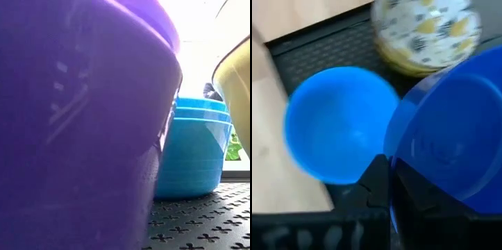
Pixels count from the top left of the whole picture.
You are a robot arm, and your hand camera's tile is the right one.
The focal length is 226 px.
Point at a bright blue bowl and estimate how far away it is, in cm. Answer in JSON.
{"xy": [338, 125], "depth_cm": 27.4}
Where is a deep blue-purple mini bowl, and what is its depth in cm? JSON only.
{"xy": [487, 132], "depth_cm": 14.4}
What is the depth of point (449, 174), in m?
0.144
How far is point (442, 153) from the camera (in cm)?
14.0
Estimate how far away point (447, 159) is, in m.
0.142
